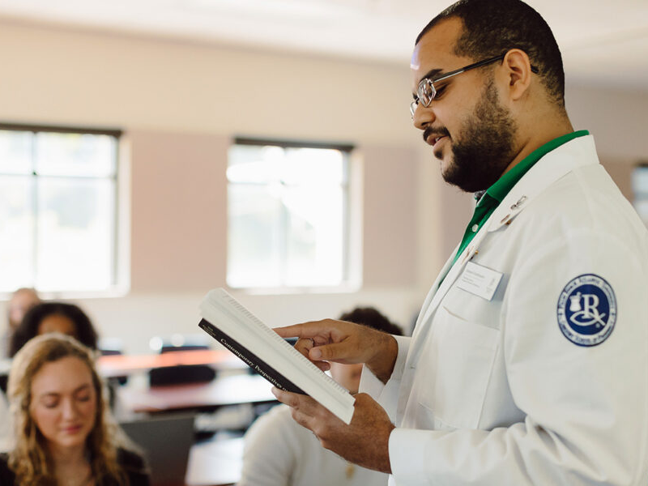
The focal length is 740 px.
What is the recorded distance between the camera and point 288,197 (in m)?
8.63

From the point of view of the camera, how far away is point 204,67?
7.92m

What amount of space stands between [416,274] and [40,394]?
690 cm

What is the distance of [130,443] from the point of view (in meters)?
2.74

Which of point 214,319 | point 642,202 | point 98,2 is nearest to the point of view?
point 214,319

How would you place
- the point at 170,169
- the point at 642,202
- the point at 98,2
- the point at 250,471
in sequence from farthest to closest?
the point at 642,202 → the point at 170,169 → the point at 98,2 → the point at 250,471

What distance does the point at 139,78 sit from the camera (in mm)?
7593

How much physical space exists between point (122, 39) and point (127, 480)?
5948mm

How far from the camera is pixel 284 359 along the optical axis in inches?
44.7

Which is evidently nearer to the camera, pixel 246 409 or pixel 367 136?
pixel 246 409

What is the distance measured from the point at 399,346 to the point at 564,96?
0.59m

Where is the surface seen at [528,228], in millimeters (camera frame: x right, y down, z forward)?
(317, -23, 1161)

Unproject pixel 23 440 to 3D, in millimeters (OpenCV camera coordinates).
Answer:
(-980, 644, 2411)

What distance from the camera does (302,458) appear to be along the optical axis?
2.44 meters

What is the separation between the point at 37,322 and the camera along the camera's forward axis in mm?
3787

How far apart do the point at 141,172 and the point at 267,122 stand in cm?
155

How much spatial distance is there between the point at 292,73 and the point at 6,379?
5.80m

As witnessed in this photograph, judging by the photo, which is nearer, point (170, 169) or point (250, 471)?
point (250, 471)

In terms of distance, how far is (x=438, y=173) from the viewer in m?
8.95

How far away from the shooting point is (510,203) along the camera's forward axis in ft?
4.12

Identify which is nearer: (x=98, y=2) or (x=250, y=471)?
(x=250, y=471)

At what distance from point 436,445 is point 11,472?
1.70 m

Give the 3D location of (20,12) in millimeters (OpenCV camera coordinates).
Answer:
(-2744, -2085, 6680)
